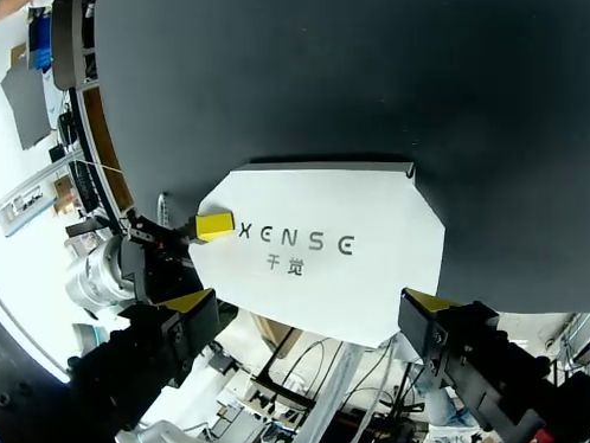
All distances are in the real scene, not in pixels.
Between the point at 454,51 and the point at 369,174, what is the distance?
0.426 feet

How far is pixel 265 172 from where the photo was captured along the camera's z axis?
24.2 centimetres

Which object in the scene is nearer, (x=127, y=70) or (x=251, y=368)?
(x=127, y=70)

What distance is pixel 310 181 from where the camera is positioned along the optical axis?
21.7 centimetres

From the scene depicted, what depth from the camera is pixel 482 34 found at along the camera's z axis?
10.9cm

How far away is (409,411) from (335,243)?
2489 millimetres

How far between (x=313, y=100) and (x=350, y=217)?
0.119m

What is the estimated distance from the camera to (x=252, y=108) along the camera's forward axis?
0.259 metres

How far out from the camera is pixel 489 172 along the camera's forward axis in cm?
16.5

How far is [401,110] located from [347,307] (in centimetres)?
17.1

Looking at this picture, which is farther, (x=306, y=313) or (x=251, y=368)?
(x=251, y=368)

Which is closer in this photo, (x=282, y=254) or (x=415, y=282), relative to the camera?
(x=415, y=282)

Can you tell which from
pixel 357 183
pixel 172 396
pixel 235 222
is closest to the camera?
pixel 357 183

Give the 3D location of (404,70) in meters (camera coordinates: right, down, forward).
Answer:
(0.089, -0.124, 0.163)

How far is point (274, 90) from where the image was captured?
23.4cm

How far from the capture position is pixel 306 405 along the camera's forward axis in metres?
0.998

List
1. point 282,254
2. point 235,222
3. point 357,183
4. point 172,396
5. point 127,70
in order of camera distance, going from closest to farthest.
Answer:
point 357,183 → point 282,254 → point 235,222 → point 127,70 → point 172,396

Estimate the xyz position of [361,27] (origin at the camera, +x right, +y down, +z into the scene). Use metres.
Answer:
(0.054, -0.163, 0.159)

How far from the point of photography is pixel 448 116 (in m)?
0.164

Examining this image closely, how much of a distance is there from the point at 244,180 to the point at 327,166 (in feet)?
0.286

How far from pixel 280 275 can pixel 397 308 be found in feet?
0.337

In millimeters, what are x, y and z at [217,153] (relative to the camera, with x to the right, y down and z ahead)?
(-109, -93, 326)

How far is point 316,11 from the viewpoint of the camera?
0.166 m
